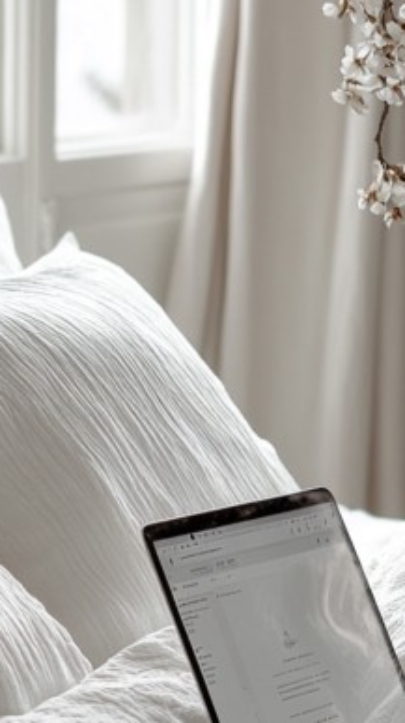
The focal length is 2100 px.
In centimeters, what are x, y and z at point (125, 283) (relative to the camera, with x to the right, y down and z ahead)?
(-8, -8, 215)

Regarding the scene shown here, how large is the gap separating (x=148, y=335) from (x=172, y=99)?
1.24 metres

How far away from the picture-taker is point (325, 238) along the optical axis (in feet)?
10.4

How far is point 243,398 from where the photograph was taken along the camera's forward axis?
3.15 m

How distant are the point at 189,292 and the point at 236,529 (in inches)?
57.2

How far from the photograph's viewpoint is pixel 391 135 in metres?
3.17

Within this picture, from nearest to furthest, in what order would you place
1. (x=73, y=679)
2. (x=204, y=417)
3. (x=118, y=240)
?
1. (x=73, y=679)
2. (x=204, y=417)
3. (x=118, y=240)

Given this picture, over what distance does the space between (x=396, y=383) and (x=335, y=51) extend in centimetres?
51

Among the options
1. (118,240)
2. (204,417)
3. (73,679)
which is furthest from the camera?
(118,240)

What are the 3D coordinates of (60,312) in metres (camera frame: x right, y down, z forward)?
(-0.13, -0.05, 1.95)

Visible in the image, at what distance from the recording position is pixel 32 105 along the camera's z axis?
9.36 feet

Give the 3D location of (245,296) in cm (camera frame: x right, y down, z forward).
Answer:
(6, -10, 309)

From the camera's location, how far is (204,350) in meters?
3.15

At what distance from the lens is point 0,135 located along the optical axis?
113 inches

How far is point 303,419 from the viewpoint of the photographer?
3220 mm

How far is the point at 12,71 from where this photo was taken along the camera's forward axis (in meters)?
2.85

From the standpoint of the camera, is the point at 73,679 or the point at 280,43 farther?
the point at 280,43

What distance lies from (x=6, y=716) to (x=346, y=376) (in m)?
1.69

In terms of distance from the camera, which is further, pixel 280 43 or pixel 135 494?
pixel 280 43

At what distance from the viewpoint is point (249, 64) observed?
9.93 ft

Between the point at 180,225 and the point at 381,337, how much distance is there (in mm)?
350

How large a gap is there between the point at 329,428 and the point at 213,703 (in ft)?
5.35

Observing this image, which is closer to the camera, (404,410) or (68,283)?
(68,283)
